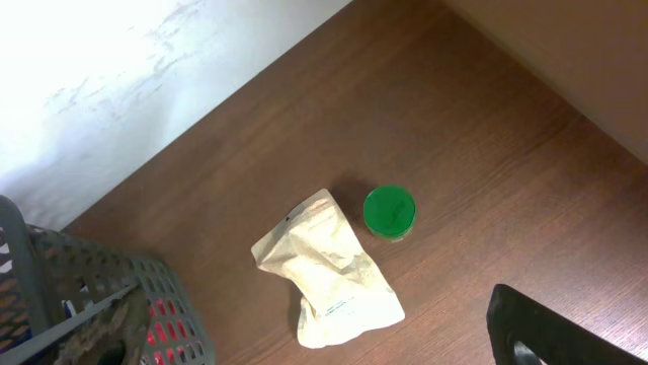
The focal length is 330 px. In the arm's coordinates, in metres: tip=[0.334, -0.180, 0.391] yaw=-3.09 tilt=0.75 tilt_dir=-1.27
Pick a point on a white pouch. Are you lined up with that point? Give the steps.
White pouch: pixel (309, 249)
Going straight down, the gripper lands at: (383, 286)
Offset right in the picture ~ -0.101 m
Offset up in the picture ~ 0.049 m
Picture right, in the arm's axes = (cos(yaw), sin(yaw)) = (cos(-3.09), sin(-3.09)) = (-0.999, -0.052)
Picture up, in the arm's axes = (-sin(yaw), cos(yaw)) = (0.052, -0.999)
Move = offset right * picture right + offset up * picture up = -0.101 * (-0.999, -0.052) + 0.049 * (0.052, -0.999) = (0.103, -0.044) m
New position = tip + move = (0.334, -0.180) + (0.103, -0.044) = (0.437, -0.224) m
Distance to move = sqrt(0.103**2 + (-0.044)**2) = 0.112 m
Lined up (within 0.02 m)? 0.112 >= 0.02, so no
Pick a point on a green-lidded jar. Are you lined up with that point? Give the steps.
Green-lidded jar: pixel (390, 206)
Going straight down, the gripper lands at: (383, 286)
Offset right in the picture ~ 0.017 m
Offset up in the picture ~ 0.098 m
Picture right, in the arm's axes = (cos(yaw), sin(yaw)) = (cos(-3.09), sin(-3.09)) = (-0.999, -0.052)
Picture up, in the arm's axes = (-sin(yaw), cos(yaw)) = (0.052, -0.999)
Move = offset right * picture right + offset up * picture up = 0.017 * (-0.999, -0.052) + 0.098 * (0.052, -0.999) = (-0.012, -0.099) m
New position = tip + move = (0.334, -0.180) + (-0.012, -0.099) = (0.322, -0.279) m
Distance to move = sqrt((-0.012)**2 + (-0.099)**2) = 0.100 m
Lined up (within 0.02 m)? 0.100 >= 0.02, so no
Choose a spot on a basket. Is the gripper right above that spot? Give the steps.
Basket: pixel (64, 273)
Going straight down, the gripper lands at: (383, 286)
Offset right in the picture ~ -0.296 m
Offset up in the picture ~ 0.010 m
Picture right, in the arm's axes = (cos(yaw), sin(yaw)) = (cos(-3.09), sin(-3.09)) = (-0.999, -0.052)
Picture up, in the arm's axes = (-sin(yaw), cos(yaw)) = (0.052, -0.999)
Move = offset right * picture right + offset up * picture up = -0.296 * (-0.999, -0.052) + 0.010 * (0.052, -0.999) = (0.296, 0.005) m
New position = tip + move = (0.334, -0.180) + (0.296, 0.005) = (0.630, -0.175) m
Distance to move = sqrt(0.296**2 + 0.005**2) = 0.296 m
Lined up (within 0.02 m)? 0.296 >= 0.02, so no
